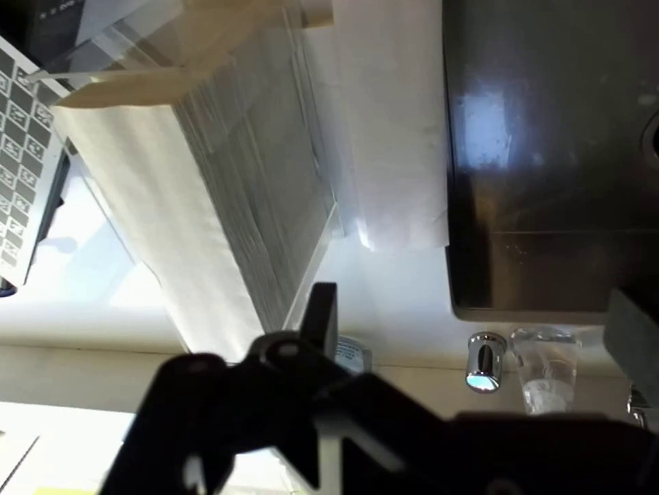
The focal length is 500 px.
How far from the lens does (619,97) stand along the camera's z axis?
1.767 feet

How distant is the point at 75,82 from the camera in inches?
13.71

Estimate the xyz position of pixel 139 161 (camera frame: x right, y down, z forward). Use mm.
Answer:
(-113, -51, 314)

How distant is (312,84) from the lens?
0.432 m

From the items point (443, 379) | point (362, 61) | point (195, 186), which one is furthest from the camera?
point (443, 379)

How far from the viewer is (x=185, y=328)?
0.418 m

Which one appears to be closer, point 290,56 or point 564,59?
point 290,56

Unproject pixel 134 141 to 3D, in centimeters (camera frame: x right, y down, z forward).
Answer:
(-11.2, -6.2, 30.5)

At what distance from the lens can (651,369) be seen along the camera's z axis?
12.8 cm

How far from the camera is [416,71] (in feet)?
1.283

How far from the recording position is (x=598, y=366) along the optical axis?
0.588 m

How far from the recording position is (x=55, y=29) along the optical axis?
1.533ft

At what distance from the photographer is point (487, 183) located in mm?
656

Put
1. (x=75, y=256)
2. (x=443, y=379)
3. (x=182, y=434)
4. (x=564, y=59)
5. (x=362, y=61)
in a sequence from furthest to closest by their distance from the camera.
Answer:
(x=75, y=256), (x=443, y=379), (x=564, y=59), (x=362, y=61), (x=182, y=434)

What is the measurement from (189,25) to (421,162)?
210mm

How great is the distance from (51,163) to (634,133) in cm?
64.6

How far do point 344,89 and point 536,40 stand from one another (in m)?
0.250

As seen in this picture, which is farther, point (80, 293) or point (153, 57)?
point (80, 293)

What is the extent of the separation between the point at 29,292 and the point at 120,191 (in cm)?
58.0

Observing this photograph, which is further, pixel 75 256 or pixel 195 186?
pixel 75 256

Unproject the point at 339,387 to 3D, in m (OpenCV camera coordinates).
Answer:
(0.002, 0.026, 0.095)

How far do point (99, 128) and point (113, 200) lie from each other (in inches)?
2.05

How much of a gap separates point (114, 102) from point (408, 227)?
27.9cm
